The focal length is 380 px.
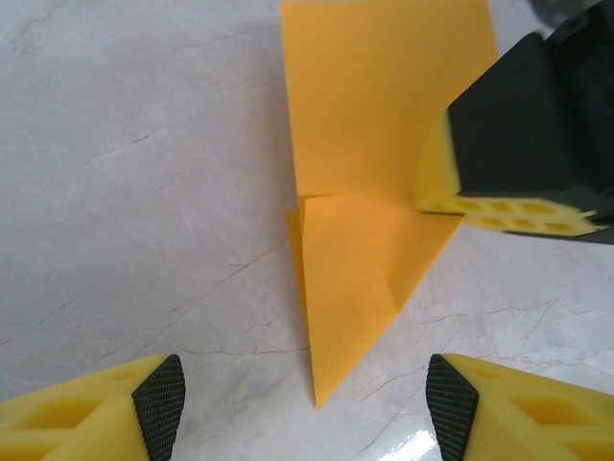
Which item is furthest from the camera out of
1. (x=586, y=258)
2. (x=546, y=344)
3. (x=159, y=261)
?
(x=586, y=258)

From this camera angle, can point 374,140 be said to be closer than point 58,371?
No

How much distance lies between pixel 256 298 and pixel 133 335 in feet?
0.177

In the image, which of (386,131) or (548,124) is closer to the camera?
(548,124)

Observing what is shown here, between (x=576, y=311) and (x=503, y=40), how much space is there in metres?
0.223

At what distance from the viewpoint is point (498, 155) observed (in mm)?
118

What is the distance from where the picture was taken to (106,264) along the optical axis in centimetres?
16.0

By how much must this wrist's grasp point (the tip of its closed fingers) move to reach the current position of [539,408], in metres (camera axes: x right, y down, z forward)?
(0.044, -0.002, -0.023)

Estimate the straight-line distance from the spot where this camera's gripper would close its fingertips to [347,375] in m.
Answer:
0.092

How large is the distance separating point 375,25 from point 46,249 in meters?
0.179

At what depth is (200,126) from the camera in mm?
195

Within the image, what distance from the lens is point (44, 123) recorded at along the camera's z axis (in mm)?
171

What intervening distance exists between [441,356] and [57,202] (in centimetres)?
16.3

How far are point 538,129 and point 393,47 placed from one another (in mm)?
93

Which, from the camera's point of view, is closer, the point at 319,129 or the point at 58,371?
the point at 58,371

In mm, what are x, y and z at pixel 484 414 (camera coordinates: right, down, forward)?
(32, 32, 66)

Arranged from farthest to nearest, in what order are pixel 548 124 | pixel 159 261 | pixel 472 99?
pixel 159 261 → pixel 472 99 → pixel 548 124

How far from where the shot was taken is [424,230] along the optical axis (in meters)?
0.166

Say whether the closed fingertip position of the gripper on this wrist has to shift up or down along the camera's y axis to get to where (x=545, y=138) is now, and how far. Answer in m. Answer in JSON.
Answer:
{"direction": "up", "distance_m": 0.062}

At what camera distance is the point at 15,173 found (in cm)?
16.0

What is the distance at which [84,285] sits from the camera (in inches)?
6.08

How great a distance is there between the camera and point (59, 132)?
0.172 meters

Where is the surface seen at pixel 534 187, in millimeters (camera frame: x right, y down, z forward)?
(67, -13, 107)

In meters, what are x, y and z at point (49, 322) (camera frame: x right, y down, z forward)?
(-0.099, 0.035, 0.146)

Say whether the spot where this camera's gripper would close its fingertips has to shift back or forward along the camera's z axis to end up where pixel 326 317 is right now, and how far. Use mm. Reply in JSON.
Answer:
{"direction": "forward", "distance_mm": 81}

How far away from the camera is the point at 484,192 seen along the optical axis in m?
0.119

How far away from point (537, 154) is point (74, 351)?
0.176m
